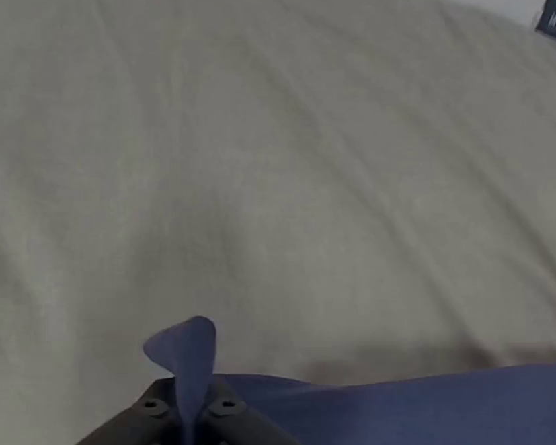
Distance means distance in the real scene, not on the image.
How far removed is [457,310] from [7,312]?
23.9cm

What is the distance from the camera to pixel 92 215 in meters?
0.194

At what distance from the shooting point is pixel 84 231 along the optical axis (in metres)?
0.187

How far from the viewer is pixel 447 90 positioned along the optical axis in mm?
364

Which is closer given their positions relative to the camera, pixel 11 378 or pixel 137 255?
pixel 11 378

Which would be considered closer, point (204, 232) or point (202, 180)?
point (204, 232)

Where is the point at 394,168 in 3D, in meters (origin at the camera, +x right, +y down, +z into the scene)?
(0.083, -0.037, 0.265)

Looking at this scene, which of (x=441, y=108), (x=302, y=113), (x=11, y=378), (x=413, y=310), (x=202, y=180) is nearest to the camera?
(x=11, y=378)

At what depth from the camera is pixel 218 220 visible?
0.688 feet

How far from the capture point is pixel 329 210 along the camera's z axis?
23.0 cm

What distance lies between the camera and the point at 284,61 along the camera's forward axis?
1.100ft

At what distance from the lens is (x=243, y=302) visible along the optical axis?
18.3cm

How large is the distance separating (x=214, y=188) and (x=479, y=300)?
0.568ft

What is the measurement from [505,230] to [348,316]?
0.147 meters

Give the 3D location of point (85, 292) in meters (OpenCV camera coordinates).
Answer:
(-0.092, 0.035, 0.167)

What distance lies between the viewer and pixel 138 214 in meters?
0.201

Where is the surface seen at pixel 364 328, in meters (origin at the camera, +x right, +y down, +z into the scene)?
(0.045, 0.052, 0.188)

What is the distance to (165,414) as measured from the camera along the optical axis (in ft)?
0.278

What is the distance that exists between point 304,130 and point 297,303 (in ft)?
0.444

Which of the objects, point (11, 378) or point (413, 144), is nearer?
point (11, 378)

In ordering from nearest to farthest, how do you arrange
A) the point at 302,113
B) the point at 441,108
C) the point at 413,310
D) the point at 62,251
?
1. the point at 62,251
2. the point at 413,310
3. the point at 302,113
4. the point at 441,108

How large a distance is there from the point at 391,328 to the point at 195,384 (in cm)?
12.1

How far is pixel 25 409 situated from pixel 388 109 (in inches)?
12.88
